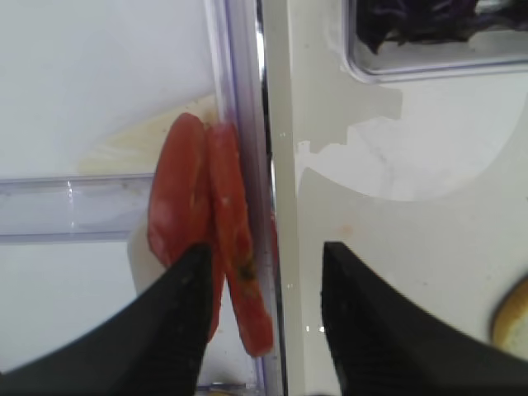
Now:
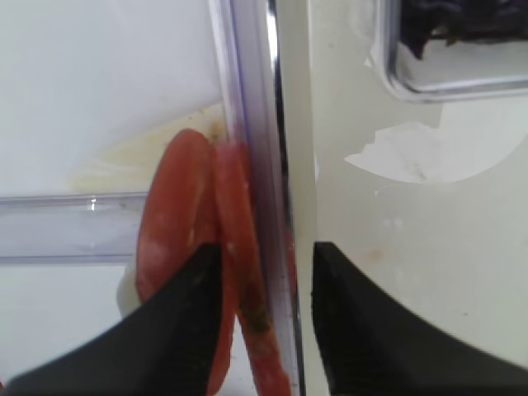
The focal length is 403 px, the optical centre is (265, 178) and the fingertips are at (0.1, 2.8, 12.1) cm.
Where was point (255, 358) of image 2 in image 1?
[242, 303]
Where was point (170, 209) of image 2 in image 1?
[174, 177]
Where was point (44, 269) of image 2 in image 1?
[46, 247]
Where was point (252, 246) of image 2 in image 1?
[242, 203]
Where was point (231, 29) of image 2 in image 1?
[225, 31]
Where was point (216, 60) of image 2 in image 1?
[211, 57]
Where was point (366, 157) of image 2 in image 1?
[340, 147]
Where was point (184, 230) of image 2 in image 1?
[187, 194]
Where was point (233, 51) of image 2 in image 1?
[225, 49]
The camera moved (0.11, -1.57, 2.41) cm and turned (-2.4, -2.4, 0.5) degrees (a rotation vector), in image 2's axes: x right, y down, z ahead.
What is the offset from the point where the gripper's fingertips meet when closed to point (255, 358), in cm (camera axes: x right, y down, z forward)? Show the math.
Same point in image 1: (242, 303)
Lens distortion: small
Without the rotation = (242, 303) rotated by (2.4, 2.4, -0.5) degrees = (260, 285)
Disparity in y = 285 − 358 = -73 px
Pixels from centre = 285 − 178 = 107 px
Depth = (focal length × move down − pixels from centre × move ahead) ÷ disparity = (403 × (-1.57) − 107 × 2.41) ÷ (-73) = (-632.71 − 257.87) ÷ (-73) = -890.58 ÷ (-73) = 12.2 cm
Right of the camera = (x − centre x) × depth ÷ focal length = (255 − 265) × 12.2 ÷ 403 = -0.3 cm
Down from the camera = (y − centre y) × depth ÷ focal length = (358 − 178) × 12.2 ÷ 403 = 5.4 cm
From the fingertips = (right, down, depth) − fingertips = (-0.3, 5.4, 12.2) − (0.1, 2.8, 12.1) = (-0.4, 2.6, 0.1) cm
If I closed now, would that point be between the fingertips? no
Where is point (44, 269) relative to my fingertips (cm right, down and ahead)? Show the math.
Same point in image 1: (46, 247)
Lens distortion: small
Without the rotation = (46, 247) rotated by (2.4, 2.4, -0.5) degrees = (69, 230)
Disparity in y = 230 − 269 = -39 px
Pixels from centre = 230 − 178 = 52 px
Depth = (focal length × move down − pixels from centre × move ahead) ÷ disparity = (403 × (-1.57) − 52 × 2.41) ÷ (-39) = (-632.71 − 125.32) ÷ (-39) = -758.03 ÷ (-39) = 19.4 cm
Right of the camera ≈ -10.5 cm
Down from the camera ≈ 4.3 cm
From the fingertips = (right, down, depth) − fingertips = (-10.5, 4.3, 19.4) − (0.1, 2.8, 12.1) = (-10.6, 1.5, 7.3) cm
If I closed now, would that point be between the fingertips? no
